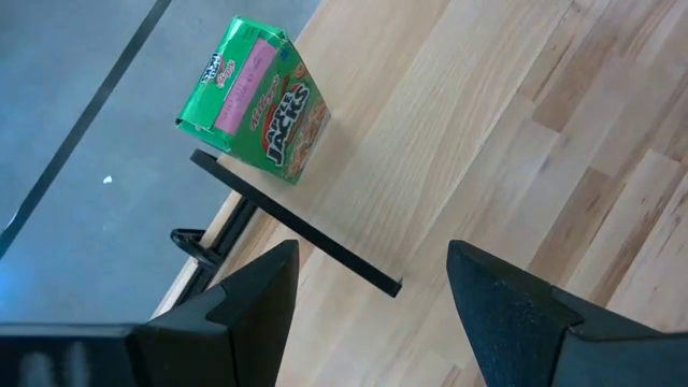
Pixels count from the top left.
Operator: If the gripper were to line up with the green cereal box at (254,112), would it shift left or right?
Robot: Left
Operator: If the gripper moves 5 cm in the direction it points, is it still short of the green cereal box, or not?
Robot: Yes
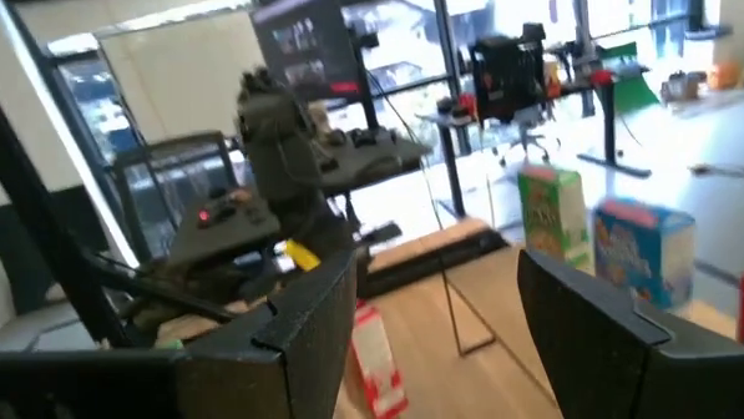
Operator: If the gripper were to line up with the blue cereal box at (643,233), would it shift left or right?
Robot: Right
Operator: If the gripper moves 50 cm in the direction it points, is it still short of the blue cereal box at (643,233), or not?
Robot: No
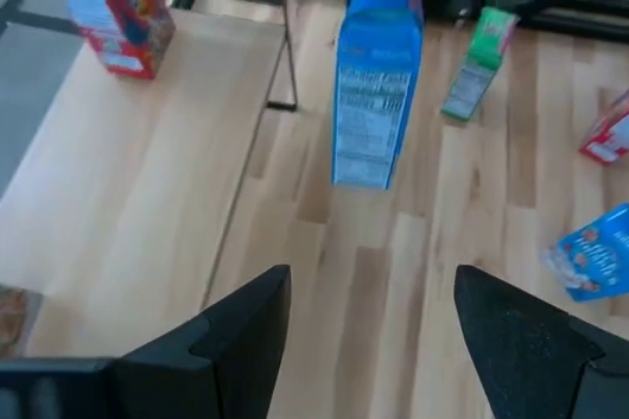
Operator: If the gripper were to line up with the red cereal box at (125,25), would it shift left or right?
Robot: Left
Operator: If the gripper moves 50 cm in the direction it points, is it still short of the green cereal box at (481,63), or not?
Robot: No
